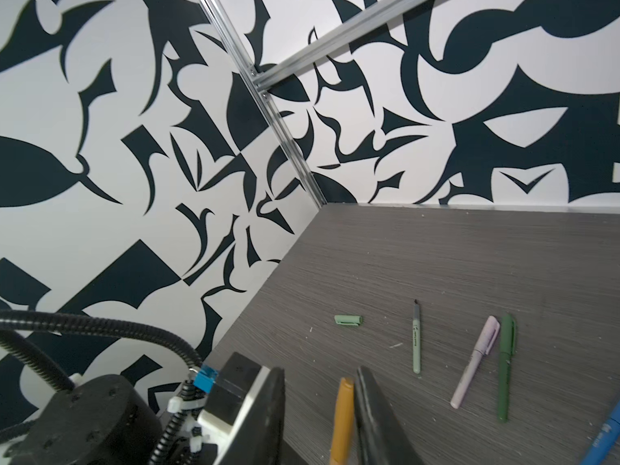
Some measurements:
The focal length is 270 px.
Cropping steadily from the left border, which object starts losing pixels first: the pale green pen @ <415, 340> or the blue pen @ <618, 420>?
the pale green pen
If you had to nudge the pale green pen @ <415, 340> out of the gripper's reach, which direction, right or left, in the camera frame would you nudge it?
right
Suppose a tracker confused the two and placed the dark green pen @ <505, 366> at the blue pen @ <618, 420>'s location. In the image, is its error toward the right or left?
right
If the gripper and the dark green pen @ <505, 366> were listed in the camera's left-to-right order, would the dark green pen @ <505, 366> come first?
no
